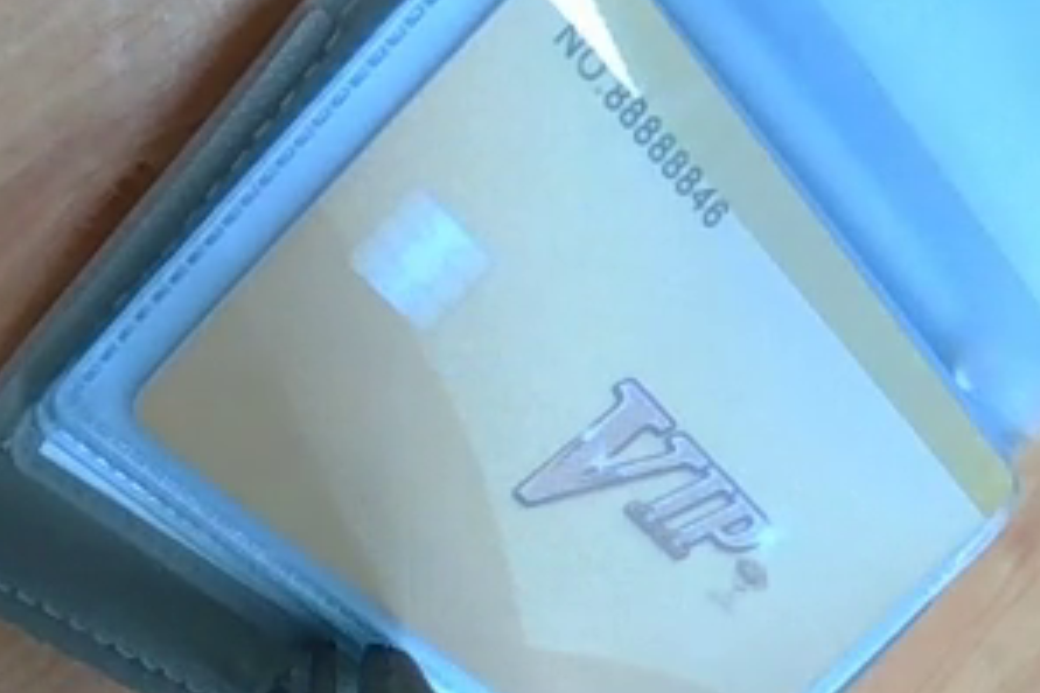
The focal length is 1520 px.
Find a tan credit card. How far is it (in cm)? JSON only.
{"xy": [558, 386], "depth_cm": 13.7}
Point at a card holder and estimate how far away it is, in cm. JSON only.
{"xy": [950, 1], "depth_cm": 13.6}
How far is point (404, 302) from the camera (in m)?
0.13
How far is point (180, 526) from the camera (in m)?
0.13
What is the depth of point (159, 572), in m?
0.14
